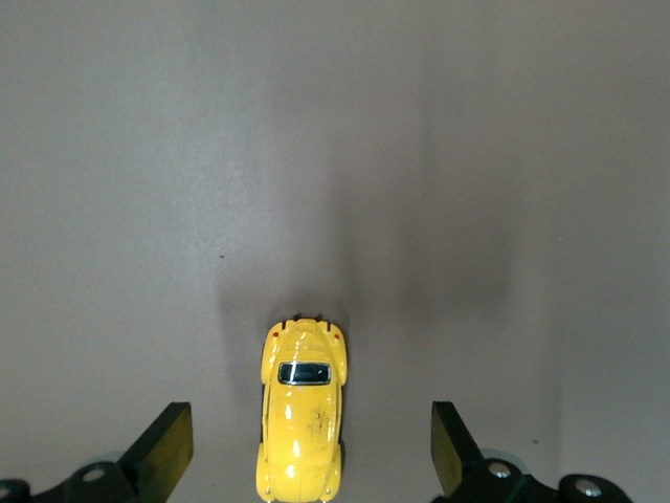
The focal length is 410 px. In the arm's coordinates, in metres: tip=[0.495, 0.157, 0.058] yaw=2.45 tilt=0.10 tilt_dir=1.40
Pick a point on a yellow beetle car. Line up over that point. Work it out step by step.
Yellow beetle car: pixel (304, 366)
Spot straight below the gripper: (313, 375)
Error right in the image ≈ -0.004 m
Error up in the image ≈ 0.005 m
Image right, in the arm's axes = (cos(yaw), sin(yaw)) = (cos(2.45), sin(2.45)) = (-0.770, 0.638)
Image up, in the arm's axes = (-sin(yaw), cos(yaw)) = (-0.638, -0.770)
Move = error right × image right + error up × image up = -0.004 × (-0.770, 0.638) + 0.005 × (-0.638, -0.770) = (0.000, -0.006) m
New position = tip + move = (0.495, 0.157) + (0.000, -0.006) = (0.495, 0.151) m
Distance to move = √(0.000² + (-0.006)²) = 0.006 m
Lined up to begin with (within 0.02 m)? 0.006 < 0.02, so yes
